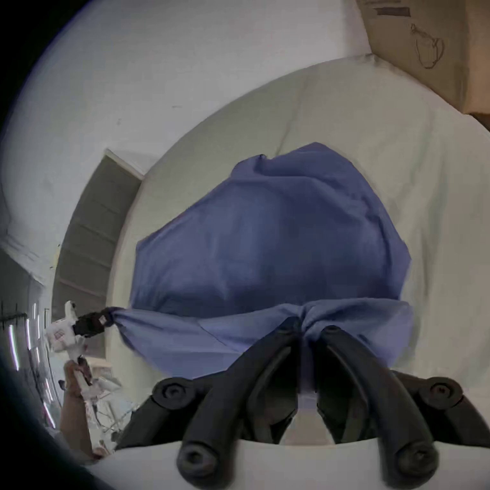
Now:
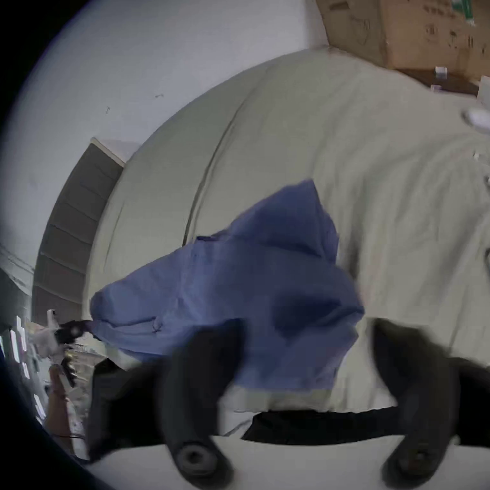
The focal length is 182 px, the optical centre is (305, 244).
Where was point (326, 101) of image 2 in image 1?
[412, 173]
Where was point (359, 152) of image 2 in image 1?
[453, 301]
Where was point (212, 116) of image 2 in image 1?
[246, 147]
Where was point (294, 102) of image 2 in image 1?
[366, 161]
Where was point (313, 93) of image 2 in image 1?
[390, 149]
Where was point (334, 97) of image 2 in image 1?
[422, 167]
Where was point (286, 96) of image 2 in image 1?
[351, 144]
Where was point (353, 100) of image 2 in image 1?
[447, 181]
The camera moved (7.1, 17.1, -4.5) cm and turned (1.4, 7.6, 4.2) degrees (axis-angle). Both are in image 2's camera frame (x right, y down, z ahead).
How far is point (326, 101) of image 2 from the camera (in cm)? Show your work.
Match in image 1: (412, 173)
Lens distortion: too large to triangulate
Depth by eye ≈ 27.3 cm
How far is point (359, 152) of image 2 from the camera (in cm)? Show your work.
Match in image 1: (453, 301)
Lens distortion: too large to triangulate
Depth by eye ≈ 20.7 cm
